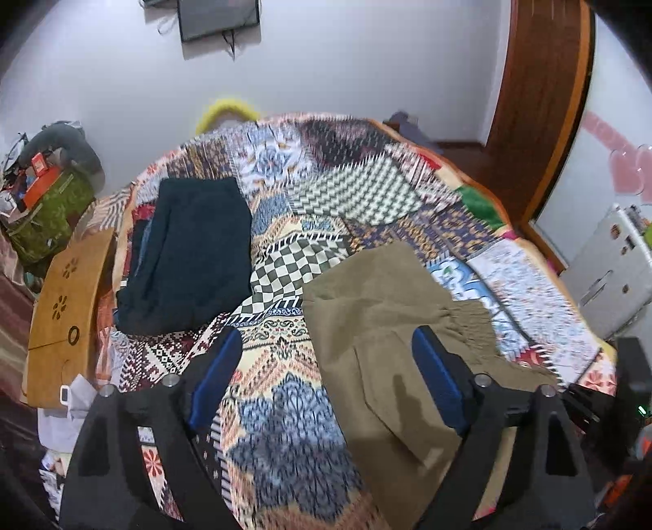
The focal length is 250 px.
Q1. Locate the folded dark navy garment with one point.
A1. (188, 252)

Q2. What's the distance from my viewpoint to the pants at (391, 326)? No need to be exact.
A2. Approximately 233 millimetres

